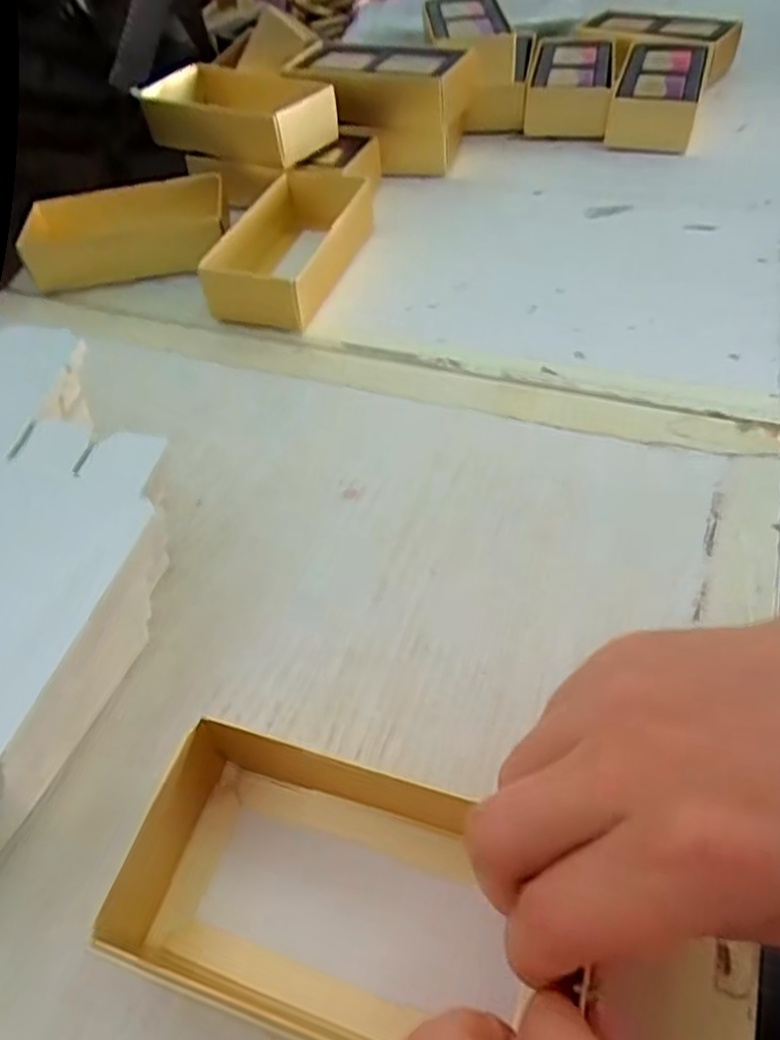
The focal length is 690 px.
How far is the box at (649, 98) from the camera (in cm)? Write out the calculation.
Edges: (670, 43), (648, 152)
Actual span ≈ 8.0 cm
Apparent span = √((670 − 648)² + (152 − 43)²) = 111 px
Depth = focal length × actual span / apparent span = 690 × 8.0 / 111 = 49.7 cm
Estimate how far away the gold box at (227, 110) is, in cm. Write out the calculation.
Edges: (139, 98), (338, 131)
Actual span ≈ 12.9 cm
Apparent span = √((338 − 139)² + (131 − 98)²) = 202 px
Depth = focal length × actual span / apparent span = 690 × 12.9 / 202 = 44.1 cm
